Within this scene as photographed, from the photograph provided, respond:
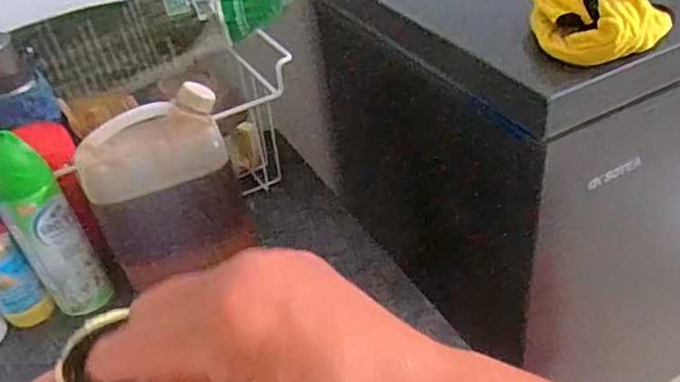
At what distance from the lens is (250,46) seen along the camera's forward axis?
95.3 cm

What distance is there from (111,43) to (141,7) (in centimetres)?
6.6

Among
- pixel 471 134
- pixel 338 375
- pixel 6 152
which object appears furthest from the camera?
pixel 471 134

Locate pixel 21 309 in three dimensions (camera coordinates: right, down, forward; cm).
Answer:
(-37.2, 14.2, 75.9)

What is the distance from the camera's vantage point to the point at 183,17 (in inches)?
37.11

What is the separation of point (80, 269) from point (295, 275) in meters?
0.62

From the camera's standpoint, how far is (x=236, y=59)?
95.9 centimetres

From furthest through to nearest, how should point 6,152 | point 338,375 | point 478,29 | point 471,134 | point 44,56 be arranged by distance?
point 478,29 > point 44,56 > point 471,134 > point 6,152 > point 338,375

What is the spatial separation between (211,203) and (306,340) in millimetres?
564

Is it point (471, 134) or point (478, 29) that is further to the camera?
point (478, 29)

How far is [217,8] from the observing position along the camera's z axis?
0.95 meters

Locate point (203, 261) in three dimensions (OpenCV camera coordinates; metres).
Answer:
(-0.160, 0.086, 0.750)

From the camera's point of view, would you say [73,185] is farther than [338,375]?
Yes

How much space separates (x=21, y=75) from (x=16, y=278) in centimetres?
26.0

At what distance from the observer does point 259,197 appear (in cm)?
92.1

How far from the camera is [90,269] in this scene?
2.493 ft

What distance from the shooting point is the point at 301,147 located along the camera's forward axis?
1.23 meters

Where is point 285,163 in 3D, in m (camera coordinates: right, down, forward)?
(-0.080, -0.040, 0.970)

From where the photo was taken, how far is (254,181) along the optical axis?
36.52 inches

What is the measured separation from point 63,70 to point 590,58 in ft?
2.29

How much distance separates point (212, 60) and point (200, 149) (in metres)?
0.28

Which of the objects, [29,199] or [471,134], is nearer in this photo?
[29,199]

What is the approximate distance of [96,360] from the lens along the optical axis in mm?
216
